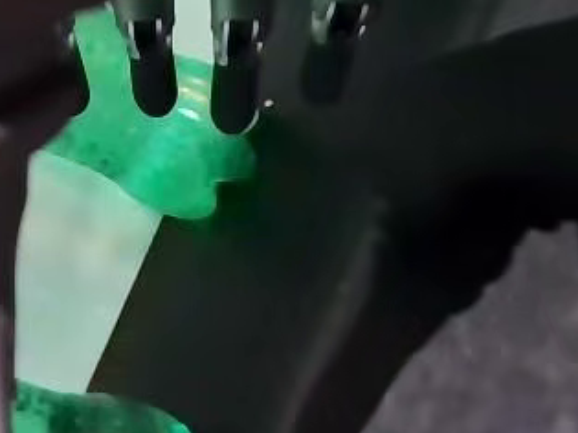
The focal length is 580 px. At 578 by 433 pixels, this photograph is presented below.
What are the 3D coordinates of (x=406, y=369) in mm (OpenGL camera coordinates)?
(26, -35, -141)

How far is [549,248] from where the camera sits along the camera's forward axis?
0.425ft

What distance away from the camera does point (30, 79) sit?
0.173 ft

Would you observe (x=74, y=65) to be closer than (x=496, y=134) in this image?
Yes

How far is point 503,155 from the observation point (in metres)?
0.148

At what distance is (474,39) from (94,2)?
13.6 centimetres

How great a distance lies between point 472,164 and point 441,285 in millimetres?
31

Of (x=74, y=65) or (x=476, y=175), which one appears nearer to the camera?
(x=74, y=65)

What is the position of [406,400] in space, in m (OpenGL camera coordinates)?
(0.025, -0.041, -0.138)

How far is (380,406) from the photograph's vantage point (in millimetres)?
142

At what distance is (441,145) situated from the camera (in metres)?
0.164

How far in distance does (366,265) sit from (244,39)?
6.8 cm

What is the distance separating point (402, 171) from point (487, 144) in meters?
0.024

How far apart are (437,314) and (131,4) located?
101 mm

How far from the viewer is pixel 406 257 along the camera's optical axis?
0.156m

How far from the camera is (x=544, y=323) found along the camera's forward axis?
0.406 ft

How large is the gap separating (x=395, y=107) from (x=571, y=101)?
0.052 m

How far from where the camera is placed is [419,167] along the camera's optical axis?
167 mm

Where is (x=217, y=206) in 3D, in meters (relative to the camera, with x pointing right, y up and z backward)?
(-0.030, 0.004, -0.246)

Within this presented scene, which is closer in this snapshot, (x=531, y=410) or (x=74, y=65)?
(x=74, y=65)

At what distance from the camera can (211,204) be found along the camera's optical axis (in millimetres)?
243
